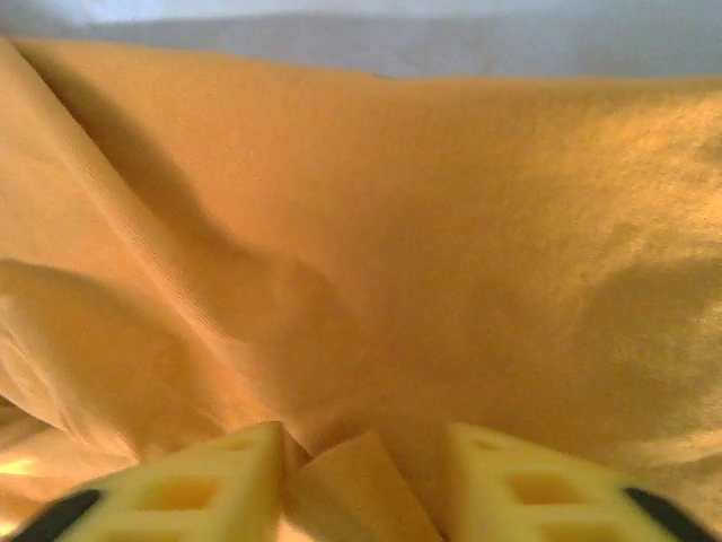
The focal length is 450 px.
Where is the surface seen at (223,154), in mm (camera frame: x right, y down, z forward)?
(-34, -30, 110)

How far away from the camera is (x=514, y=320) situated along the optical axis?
0.314 feet

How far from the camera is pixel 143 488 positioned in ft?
0.213

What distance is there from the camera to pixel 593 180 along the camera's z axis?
82 mm

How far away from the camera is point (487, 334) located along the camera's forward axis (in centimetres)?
9.9

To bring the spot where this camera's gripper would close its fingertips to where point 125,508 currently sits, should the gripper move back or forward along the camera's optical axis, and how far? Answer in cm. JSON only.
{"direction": "back", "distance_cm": 3.4}

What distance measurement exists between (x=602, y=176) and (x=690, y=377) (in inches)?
1.69

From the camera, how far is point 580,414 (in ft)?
0.310

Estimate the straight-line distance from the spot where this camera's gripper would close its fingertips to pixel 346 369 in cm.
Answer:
2.1

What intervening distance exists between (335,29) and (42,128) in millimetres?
84

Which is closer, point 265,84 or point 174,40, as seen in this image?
point 265,84

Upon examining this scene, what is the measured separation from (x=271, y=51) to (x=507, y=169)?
0.072m

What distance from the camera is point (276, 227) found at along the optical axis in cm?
11.1

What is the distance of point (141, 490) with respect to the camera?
0.210 ft

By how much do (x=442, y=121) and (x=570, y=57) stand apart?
0.035m

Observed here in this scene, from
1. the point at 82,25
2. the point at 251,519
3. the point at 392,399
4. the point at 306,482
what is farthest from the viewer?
the point at 82,25

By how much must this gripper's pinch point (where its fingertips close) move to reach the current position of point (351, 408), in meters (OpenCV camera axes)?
(-0.003, -0.003, 0.016)

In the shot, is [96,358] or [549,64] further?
[96,358]

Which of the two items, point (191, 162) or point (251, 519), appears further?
point (191, 162)

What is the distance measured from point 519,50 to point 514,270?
0.051 m

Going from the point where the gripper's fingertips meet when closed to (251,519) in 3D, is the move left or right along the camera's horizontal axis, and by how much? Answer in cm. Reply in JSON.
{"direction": "left", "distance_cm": 1.7}

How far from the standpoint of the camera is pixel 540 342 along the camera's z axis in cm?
9.5

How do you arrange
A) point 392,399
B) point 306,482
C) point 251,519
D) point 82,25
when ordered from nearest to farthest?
point 251,519
point 306,482
point 392,399
point 82,25

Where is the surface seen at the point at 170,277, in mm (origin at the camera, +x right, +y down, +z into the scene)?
(-47, 0, 110)

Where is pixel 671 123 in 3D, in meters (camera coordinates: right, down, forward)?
(0.052, -0.026, 0.074)

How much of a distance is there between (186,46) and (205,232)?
5.4cm

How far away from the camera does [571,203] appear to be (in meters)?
0.085
